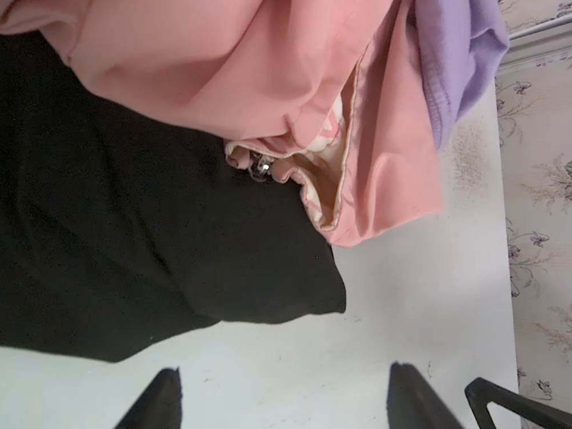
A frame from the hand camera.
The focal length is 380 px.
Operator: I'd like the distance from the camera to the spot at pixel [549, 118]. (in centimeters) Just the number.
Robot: 59.8
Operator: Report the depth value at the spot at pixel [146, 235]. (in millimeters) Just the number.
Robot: 141
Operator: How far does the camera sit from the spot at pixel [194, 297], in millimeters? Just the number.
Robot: 157
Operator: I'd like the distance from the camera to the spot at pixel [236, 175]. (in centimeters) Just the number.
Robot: 15.7
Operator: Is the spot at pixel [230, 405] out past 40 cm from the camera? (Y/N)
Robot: N
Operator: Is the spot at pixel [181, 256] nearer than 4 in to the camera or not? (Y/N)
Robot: N
